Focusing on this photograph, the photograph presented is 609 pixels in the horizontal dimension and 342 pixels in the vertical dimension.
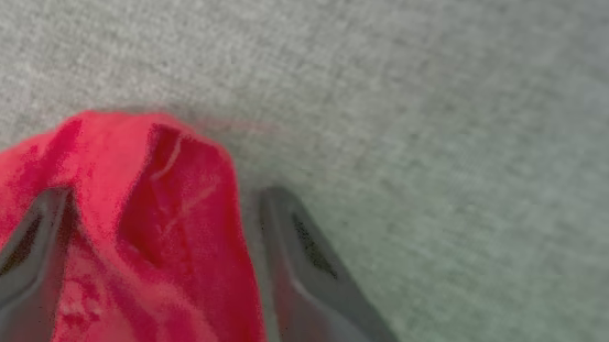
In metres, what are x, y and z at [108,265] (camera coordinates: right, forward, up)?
(-0.034, 0.091, -0.017)

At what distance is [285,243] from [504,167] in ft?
0.12

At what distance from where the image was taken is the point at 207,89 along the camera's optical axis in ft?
0.30

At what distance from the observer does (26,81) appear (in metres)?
0.09

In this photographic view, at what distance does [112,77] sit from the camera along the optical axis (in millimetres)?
91

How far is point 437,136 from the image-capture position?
0.10 meters

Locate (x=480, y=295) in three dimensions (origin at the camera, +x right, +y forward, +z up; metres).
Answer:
(0.029, 0.101, -0.021)

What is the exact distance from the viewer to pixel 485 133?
98 millimetres

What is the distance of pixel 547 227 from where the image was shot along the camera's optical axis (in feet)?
0.33

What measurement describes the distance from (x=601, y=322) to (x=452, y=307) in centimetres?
2.4

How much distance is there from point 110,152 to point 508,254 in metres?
0.07

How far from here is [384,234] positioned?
98 mm

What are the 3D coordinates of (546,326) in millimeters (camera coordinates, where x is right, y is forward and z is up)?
(39, 102, -26)

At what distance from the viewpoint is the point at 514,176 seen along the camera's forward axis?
9.9 cm

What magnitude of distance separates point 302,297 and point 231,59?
0.04 metres

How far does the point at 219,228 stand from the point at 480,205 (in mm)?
43

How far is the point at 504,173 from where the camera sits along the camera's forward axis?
0.323 feet

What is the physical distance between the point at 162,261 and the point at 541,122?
6.6 cm
